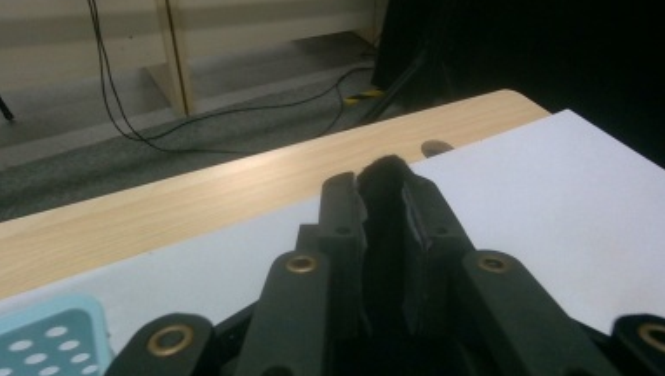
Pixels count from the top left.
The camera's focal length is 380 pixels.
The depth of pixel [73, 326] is 197 millimetres.
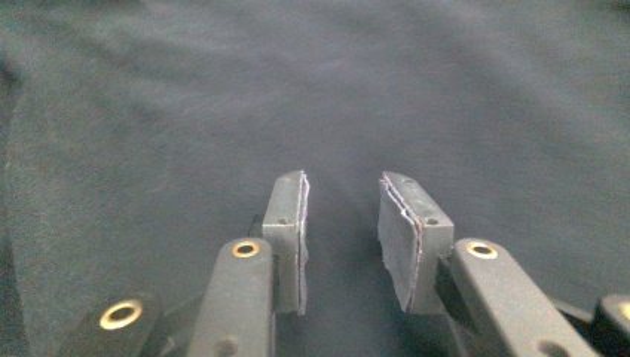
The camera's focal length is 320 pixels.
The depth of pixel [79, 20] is 205 millimetres.
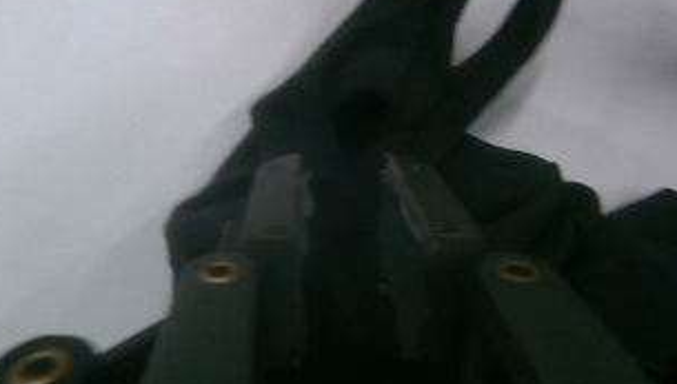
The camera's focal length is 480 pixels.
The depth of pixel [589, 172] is 260 millimetres.
